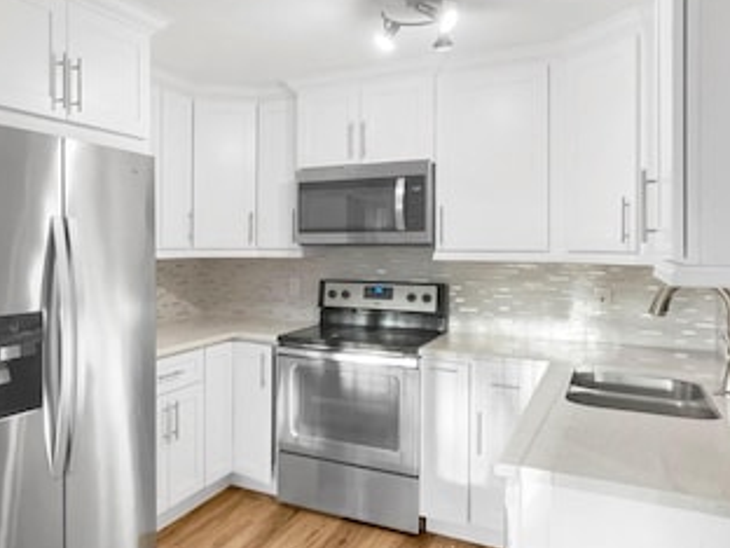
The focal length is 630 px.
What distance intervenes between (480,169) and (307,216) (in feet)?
3.07

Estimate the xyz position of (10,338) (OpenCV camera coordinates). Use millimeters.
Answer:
(-1109, 203, 1768)

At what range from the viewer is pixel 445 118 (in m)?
3.37

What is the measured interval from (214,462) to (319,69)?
220cm

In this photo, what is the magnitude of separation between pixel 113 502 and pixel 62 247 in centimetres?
100

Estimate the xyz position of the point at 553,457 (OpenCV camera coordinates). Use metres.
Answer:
(0.43, 0.45, 1.67)

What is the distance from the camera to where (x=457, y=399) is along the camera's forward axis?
3.12 meters

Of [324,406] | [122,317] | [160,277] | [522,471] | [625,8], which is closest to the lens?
[522,471]

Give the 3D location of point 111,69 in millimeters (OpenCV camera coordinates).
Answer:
(-973, -783, 2222)

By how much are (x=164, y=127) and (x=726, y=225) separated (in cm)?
275

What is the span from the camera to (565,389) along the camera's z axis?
2.51 meters

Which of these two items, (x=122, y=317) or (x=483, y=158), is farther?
(x=483, y=158)

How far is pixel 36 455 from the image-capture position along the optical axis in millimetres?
1870

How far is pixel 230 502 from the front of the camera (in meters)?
3.39

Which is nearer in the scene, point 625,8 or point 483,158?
point 625,8

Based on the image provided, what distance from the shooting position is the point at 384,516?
321 cm

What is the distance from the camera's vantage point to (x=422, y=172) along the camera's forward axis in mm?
3379

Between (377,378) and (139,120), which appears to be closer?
(139,120)

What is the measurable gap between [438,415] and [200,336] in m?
1.31

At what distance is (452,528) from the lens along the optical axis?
126 inches

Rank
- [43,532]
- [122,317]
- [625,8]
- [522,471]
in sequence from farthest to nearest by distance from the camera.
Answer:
1. [625,8]
2. [122,317]
3. [43,532]
4. [522,471]

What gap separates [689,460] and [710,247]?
0.62 meters

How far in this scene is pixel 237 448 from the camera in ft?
11.4
